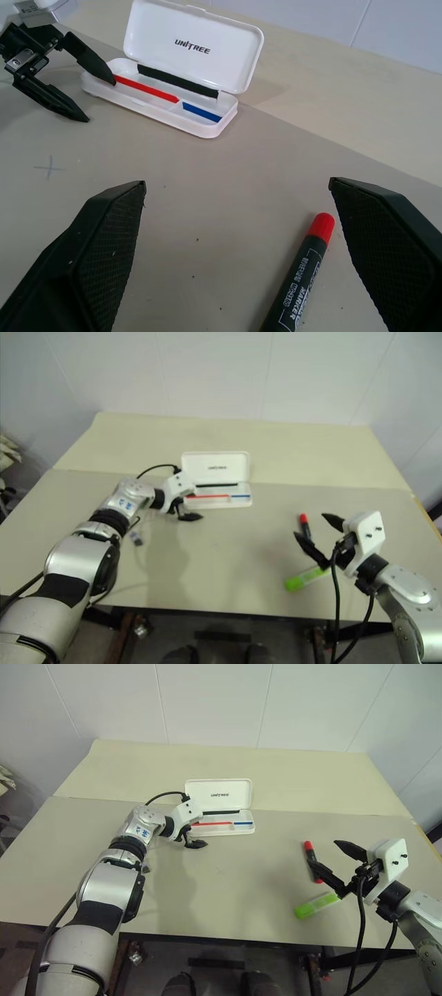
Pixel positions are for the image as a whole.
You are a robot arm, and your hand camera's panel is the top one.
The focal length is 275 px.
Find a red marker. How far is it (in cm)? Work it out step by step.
Location: (298, 277)
Edges: (289, 270), (313, 282)
Span in pixels = sqrt((313 - 289)**2 + (282 - 270)**2) = 27 px
Real span ~ 1.8 cm
Depth = focal length * real span / span in pixels = 275 * 1.8 / 27 = 18.3 cm
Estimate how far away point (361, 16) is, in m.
0.59
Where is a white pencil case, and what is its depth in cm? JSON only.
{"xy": [187, 69], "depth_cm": 38.3}
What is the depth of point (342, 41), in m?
0.62
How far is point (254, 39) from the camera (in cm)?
33.8
